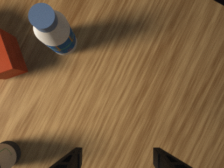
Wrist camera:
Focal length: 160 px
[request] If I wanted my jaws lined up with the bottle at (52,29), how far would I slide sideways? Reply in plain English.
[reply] For the bottle at (52,29): 0.076m to the left.
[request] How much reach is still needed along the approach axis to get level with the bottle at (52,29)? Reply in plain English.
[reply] 0.043m more.
